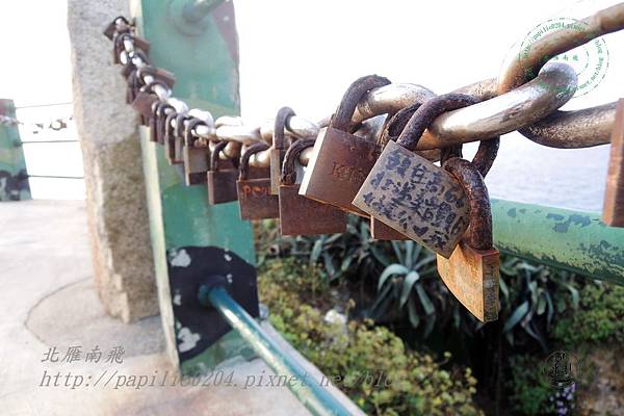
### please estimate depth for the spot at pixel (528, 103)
The depth is 23 cm.

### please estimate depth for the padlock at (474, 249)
The depth is 24 cm.

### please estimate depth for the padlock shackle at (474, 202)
The depth is 24 cm.

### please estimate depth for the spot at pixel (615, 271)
The depth is 29 cm.

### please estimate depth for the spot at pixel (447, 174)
The depth is 24 cm.

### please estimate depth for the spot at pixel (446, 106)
The depth is 24 cm.

